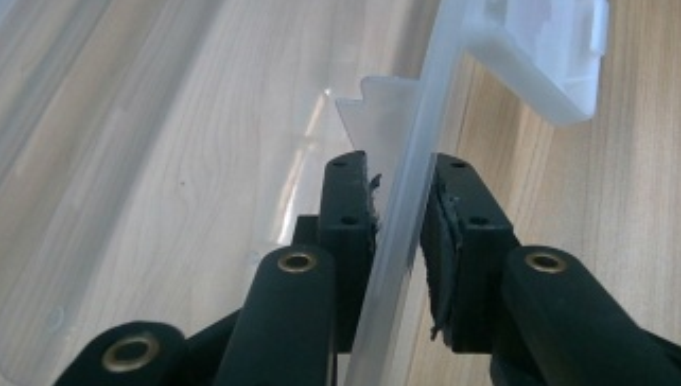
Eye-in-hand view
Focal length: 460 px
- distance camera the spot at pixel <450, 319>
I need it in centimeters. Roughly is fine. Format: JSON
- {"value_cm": 8}
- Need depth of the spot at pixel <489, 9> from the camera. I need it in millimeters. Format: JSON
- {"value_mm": 97}
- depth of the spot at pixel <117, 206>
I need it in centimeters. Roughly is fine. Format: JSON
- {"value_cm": 21}
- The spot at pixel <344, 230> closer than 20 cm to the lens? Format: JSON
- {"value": true}
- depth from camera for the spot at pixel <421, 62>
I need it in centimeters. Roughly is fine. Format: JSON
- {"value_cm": 21}
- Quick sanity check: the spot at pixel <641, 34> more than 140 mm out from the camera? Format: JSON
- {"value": true}
